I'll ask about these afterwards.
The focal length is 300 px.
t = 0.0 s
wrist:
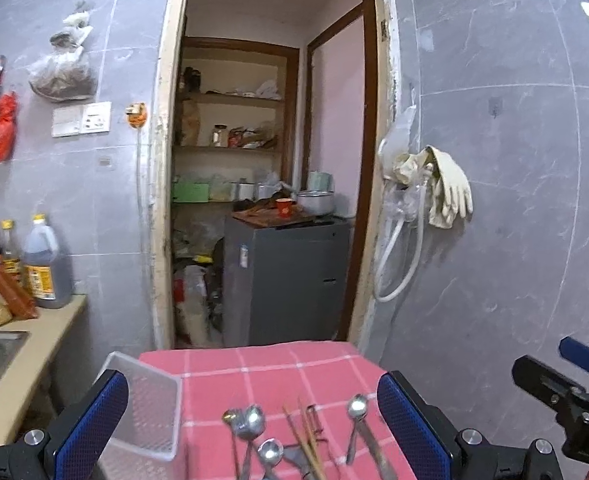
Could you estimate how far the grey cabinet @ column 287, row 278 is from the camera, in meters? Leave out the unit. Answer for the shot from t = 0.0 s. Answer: 1.335
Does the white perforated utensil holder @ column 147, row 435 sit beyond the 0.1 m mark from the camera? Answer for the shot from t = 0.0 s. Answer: Yes.
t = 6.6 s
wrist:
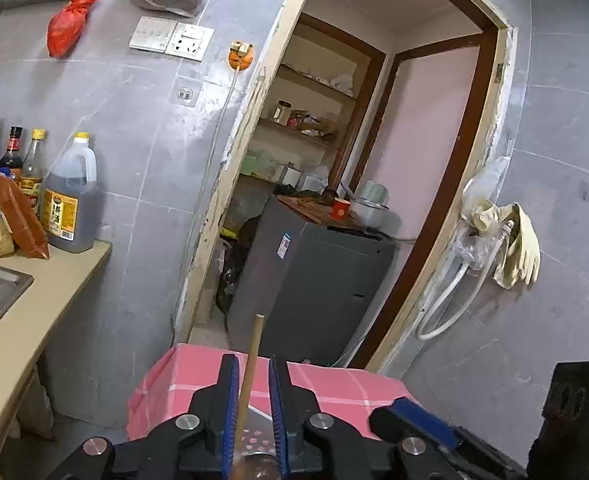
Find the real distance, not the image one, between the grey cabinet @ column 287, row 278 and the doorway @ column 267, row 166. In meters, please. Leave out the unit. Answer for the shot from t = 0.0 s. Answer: 1.148
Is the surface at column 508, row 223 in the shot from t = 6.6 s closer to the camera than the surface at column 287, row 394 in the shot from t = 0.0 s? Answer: No.
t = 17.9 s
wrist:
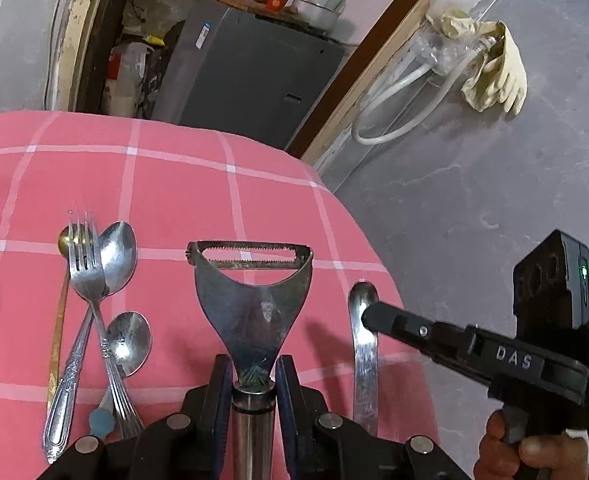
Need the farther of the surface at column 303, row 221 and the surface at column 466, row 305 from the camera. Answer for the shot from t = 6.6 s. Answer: surface at column 303, row 221
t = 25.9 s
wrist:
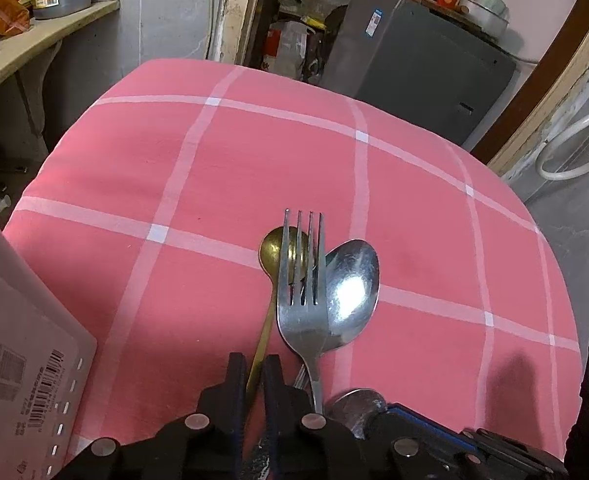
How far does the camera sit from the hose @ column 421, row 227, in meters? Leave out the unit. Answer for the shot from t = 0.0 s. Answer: 0.877
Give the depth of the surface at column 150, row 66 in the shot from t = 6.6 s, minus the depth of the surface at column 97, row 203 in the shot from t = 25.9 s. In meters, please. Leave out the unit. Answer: 0.388
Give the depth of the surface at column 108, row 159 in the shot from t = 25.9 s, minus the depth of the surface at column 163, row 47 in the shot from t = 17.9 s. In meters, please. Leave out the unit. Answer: -1.094
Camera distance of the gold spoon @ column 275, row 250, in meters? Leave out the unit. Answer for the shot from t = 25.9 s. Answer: 0.144
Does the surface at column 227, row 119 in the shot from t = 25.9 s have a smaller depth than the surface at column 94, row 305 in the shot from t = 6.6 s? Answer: Yes.
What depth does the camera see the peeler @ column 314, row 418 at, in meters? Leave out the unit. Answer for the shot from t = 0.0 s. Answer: 0.407
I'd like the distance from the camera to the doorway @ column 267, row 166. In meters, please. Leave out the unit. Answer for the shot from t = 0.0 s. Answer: 2.210
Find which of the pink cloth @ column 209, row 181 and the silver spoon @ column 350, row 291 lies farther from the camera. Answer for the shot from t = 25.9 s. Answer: pink cloth
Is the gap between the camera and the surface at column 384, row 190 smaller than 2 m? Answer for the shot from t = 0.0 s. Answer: Yes.
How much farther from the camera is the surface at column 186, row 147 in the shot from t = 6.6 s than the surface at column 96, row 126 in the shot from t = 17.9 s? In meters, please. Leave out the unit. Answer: 0.361
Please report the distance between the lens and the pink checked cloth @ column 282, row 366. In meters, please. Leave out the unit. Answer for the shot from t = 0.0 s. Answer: 0.511
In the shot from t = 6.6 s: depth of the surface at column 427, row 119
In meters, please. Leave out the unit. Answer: 1.364
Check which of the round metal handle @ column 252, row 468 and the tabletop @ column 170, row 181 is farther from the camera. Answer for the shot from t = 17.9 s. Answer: tabletop
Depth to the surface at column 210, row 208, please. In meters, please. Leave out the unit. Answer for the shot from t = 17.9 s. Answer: 0.262
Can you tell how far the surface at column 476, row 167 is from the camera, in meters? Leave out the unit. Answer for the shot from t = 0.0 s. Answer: 0.754
